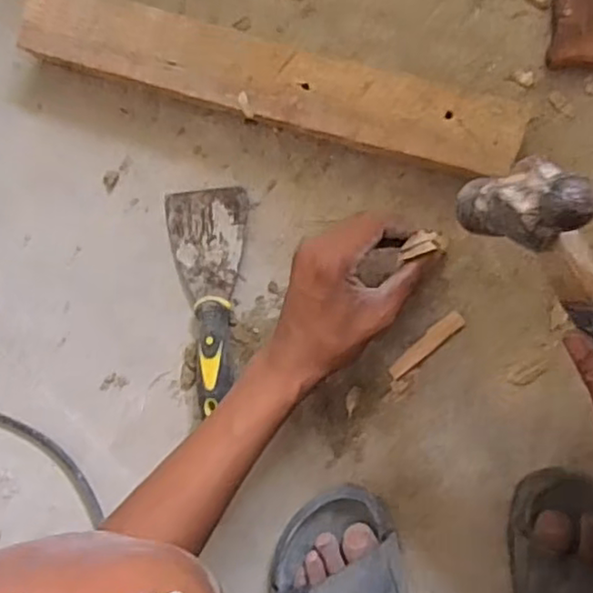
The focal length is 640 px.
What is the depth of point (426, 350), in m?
0.518
